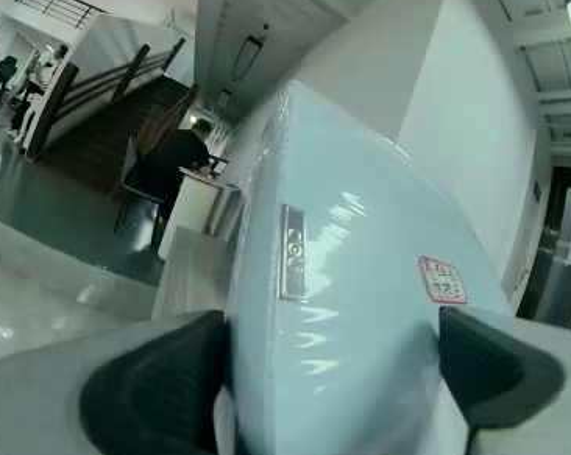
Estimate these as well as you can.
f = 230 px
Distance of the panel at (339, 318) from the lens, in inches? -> ~2.9 in.
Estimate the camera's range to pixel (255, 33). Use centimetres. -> ~243.3 cm.
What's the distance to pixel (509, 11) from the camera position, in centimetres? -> ~73.4 cm.
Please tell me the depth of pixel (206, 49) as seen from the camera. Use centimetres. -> ~310.3 cm.
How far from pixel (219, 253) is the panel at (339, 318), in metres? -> ~1.277 m.
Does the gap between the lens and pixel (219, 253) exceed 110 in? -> Nope.
